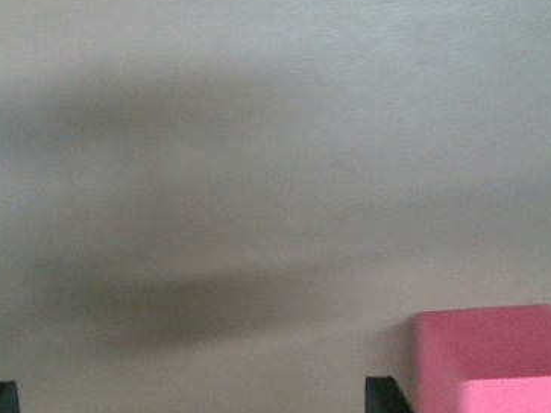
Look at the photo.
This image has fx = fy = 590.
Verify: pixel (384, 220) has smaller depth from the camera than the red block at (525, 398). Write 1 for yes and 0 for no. 0
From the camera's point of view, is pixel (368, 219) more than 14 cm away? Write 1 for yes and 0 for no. 1
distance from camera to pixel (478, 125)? around 25.5 cm
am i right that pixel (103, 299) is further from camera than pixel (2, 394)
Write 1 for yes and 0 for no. 1
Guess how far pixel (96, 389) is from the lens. around 27.5 cm
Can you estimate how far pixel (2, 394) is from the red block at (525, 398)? around 17.7 cm
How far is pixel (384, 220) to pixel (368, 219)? around 0.7 cm
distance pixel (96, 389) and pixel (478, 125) around 21.0 cm
